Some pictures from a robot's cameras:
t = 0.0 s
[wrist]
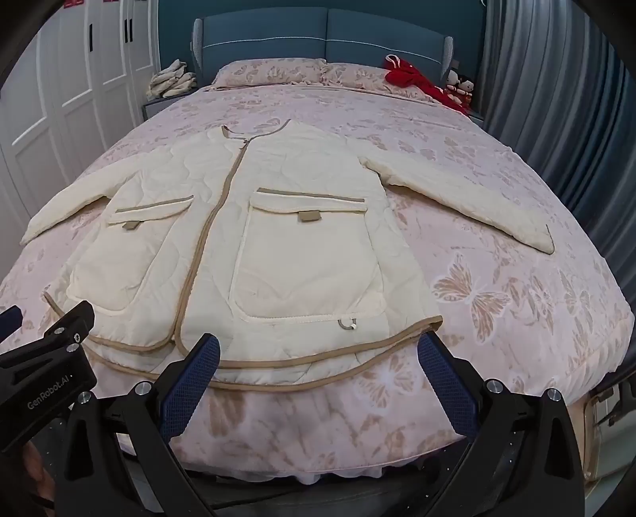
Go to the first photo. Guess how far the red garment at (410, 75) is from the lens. 109.4cm
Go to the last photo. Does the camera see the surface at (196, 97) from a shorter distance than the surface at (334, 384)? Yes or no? No
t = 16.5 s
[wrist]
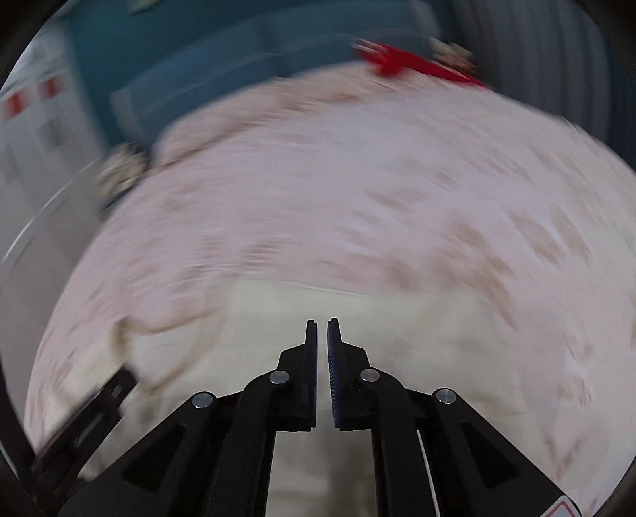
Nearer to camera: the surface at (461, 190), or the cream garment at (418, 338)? The cream garment at (418, 338)
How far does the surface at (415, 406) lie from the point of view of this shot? 6.6cm
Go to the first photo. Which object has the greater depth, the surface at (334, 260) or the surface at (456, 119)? The surface at (456, 119)
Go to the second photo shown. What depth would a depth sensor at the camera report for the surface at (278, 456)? 12.2cm
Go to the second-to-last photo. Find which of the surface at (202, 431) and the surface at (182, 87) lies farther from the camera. The surface at (182, 87)
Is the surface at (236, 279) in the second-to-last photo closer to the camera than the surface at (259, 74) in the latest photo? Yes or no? Yes
